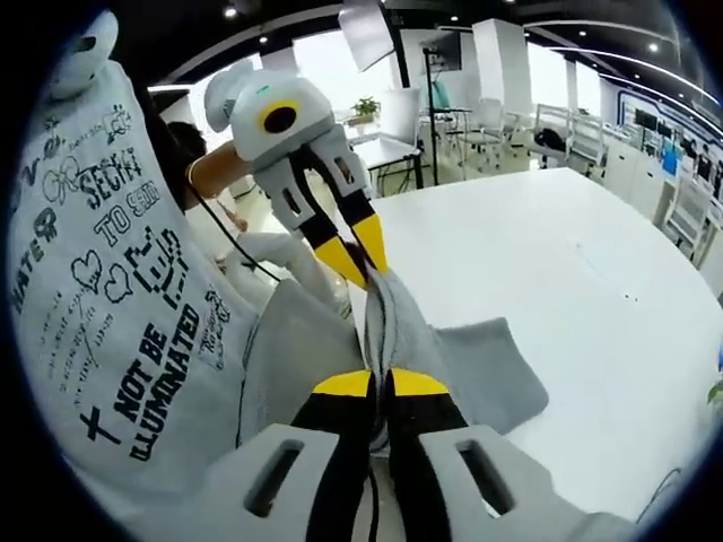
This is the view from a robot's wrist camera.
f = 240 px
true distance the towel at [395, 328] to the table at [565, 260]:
54.9cm
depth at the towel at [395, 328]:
14.2cm
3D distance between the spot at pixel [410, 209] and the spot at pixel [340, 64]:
438.2cm
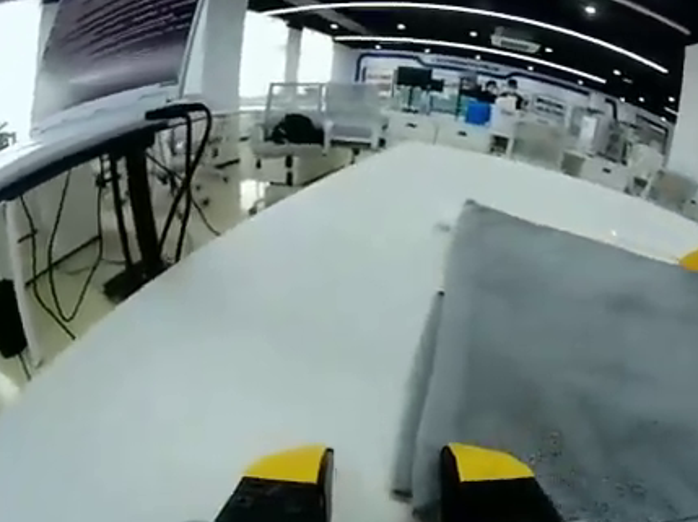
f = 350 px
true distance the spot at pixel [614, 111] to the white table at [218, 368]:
724.3cm
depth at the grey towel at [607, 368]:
15.9cm
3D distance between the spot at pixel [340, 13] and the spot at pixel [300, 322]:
671.2cm
